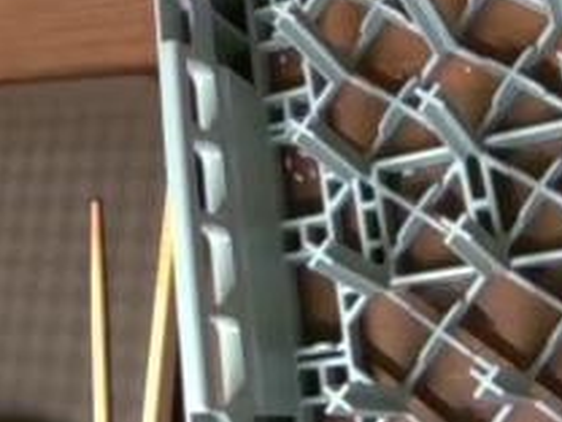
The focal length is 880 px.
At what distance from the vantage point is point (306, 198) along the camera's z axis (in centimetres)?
44.6

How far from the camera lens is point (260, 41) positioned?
18.33 inches

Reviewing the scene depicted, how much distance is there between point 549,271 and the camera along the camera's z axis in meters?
0.396

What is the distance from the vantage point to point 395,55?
0.443 m

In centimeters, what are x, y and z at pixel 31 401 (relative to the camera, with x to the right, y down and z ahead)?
(-14.0, 10.5, 48.8)

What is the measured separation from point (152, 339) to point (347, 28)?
0.627 ft

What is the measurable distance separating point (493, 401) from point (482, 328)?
0.030 m

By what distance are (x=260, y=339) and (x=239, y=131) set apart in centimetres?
9.9

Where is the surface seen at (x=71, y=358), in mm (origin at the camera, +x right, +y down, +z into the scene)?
(-116, 80, 482)

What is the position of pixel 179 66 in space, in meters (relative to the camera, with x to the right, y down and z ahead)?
(-0.046, -0.065, 0.385)

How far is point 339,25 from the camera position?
45.7 cm

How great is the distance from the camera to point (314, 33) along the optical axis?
423 millimetres

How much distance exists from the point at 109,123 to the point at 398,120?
0.569 ft

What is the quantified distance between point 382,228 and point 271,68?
10.7 centimetres

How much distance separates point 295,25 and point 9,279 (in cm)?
23.7

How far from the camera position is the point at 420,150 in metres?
0.425

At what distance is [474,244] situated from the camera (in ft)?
1.249

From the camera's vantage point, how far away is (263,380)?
39.2 centimetres
